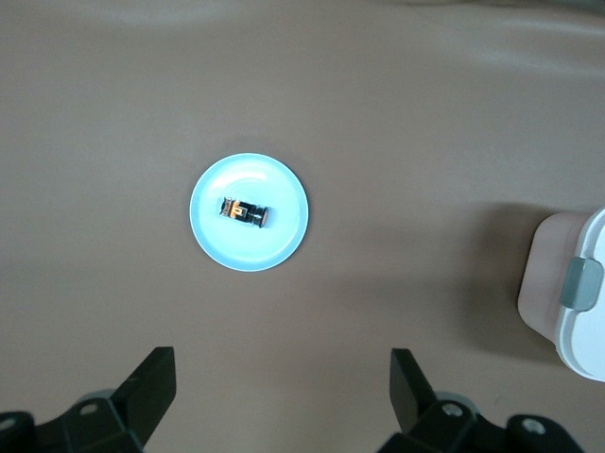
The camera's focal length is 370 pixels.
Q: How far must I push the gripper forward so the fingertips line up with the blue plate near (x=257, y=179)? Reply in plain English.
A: About 16.7 inches, forward only.
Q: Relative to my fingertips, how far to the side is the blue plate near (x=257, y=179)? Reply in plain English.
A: Probably 2.6 inches to the left.
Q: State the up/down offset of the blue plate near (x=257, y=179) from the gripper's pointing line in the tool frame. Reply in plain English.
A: Approximately 4.2 inches up.
